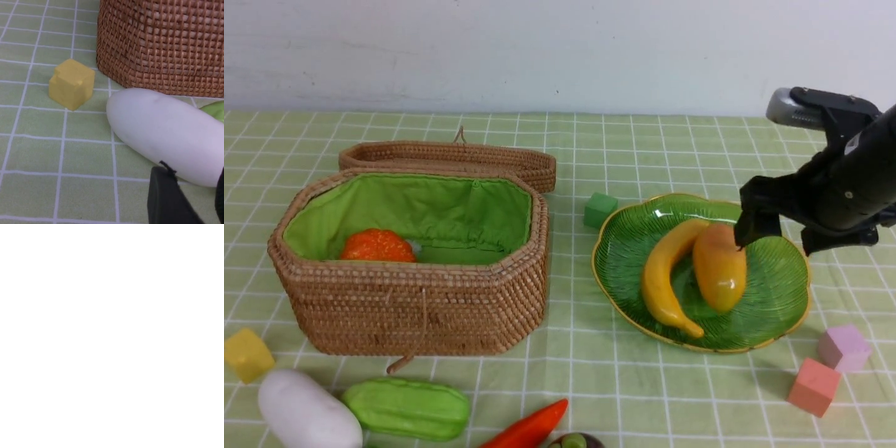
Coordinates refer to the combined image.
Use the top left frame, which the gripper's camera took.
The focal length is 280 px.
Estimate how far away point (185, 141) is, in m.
0.208
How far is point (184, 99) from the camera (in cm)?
31.5
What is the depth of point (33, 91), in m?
0.305
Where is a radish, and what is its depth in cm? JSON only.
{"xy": [174, 137], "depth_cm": 21.1}
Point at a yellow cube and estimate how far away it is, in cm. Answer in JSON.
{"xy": [71, 84], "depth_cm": 26.6}
